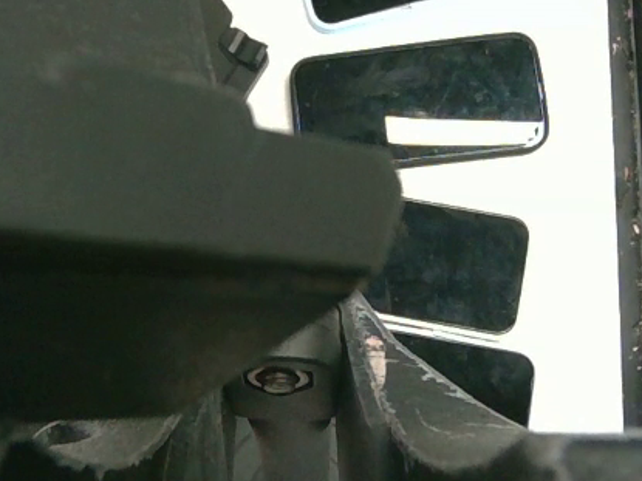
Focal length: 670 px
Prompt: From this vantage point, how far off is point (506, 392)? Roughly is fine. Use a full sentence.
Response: Point (506, 392) sits 39 cm from the camera.

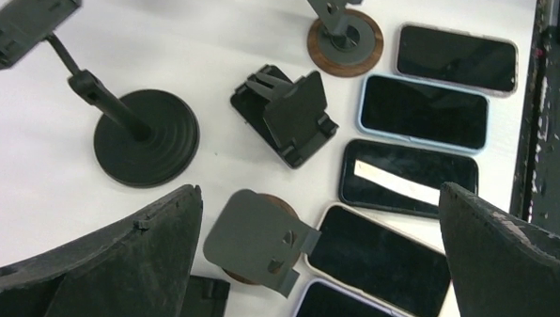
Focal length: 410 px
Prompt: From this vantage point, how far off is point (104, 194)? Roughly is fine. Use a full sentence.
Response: Point (104, 194) sits 46 cm from the camera.

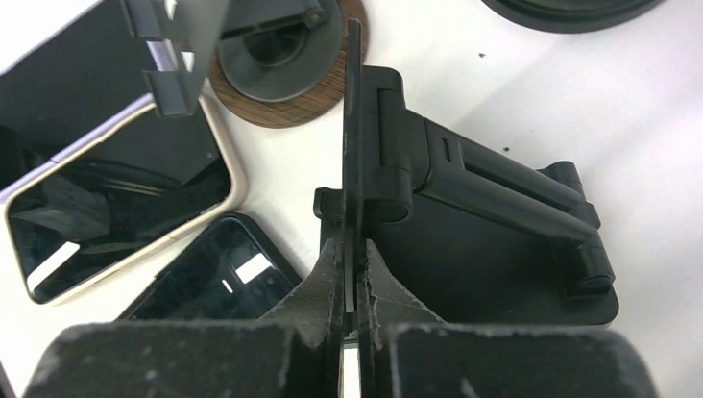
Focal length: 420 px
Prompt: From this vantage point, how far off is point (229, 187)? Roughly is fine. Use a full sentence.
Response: Point (229, 187) sits 22 cm from the camera.

